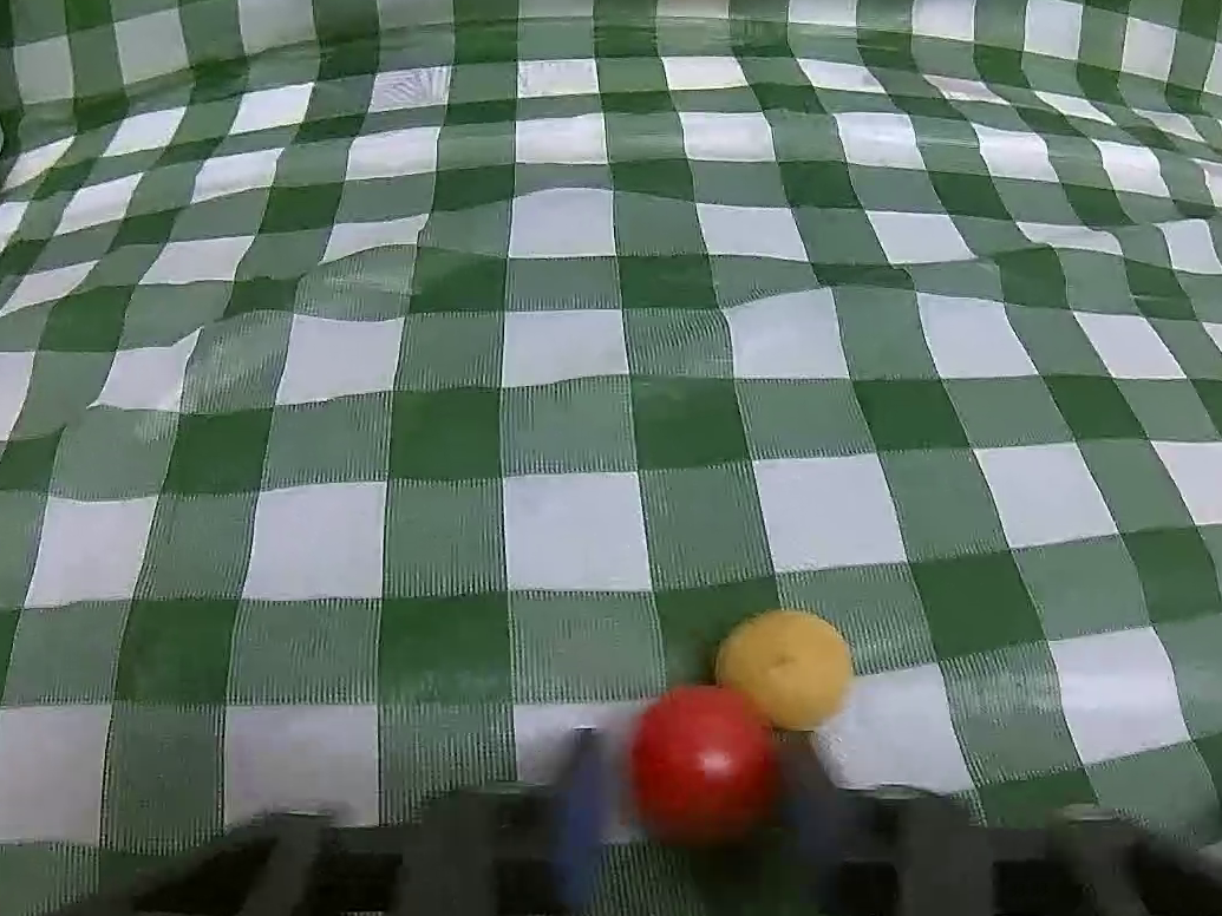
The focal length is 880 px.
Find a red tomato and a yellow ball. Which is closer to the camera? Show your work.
Red tomato: at (700, 744), depth: about 15.2 cm
Yellow ball: at (785, 659), depth: about 17.3 cm
Compare the depths: 15.2 < 17.3
Closer: red tomato
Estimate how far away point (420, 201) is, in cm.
26.8
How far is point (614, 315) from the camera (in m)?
0.242
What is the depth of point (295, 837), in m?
0.084
